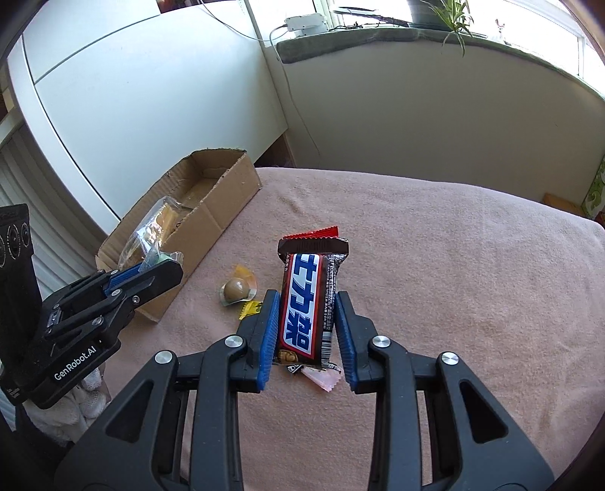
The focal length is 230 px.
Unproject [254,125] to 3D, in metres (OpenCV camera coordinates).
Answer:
(-0.147, -0.339, 0.632)

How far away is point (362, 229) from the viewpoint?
0.246 meters

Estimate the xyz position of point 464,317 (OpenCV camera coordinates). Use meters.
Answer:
(0.137, 0.067, 0.156)

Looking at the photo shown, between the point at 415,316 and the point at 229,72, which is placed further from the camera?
the point at 229,72

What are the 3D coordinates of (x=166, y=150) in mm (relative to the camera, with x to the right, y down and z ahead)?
(-290, -188, 408)

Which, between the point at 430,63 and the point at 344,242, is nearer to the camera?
the point at 344,242

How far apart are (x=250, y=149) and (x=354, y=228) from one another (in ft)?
1.680

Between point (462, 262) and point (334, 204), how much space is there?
0.531ft

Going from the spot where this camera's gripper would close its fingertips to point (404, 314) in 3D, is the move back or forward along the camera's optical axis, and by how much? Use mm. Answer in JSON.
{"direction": "forward", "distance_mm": 48}

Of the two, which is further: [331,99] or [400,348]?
[331,99]

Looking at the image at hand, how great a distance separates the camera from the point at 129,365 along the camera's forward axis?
0.637 ft

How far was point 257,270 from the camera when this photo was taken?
0.246 metres

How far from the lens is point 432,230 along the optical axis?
0.723ft

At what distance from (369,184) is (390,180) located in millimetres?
31

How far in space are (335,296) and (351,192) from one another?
7.89 inches

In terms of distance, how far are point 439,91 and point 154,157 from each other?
0.699m

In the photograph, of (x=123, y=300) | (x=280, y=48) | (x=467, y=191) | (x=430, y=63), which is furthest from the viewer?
(x=280, y=48)

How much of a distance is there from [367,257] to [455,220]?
112 mm

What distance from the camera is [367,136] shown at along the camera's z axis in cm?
64.8

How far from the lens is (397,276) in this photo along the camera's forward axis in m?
0.201

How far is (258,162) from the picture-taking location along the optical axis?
88.3cm

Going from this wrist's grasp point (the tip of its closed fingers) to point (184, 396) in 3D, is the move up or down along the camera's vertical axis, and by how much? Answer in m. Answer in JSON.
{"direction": "down", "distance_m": 0.020}

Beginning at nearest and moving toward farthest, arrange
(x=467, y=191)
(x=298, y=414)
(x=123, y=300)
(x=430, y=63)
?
1. (x=123, y=300)
2. (x=298, y=414)
3. (x=467, y=191)
4. (x=430, y=63)

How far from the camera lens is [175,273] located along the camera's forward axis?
131 millimetres

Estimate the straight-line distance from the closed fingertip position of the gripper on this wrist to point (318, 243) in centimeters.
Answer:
3.5

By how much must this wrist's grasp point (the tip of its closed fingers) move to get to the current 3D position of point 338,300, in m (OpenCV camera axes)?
(0.016, -0.007, -0.020)

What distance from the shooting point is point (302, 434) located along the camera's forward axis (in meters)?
0.131
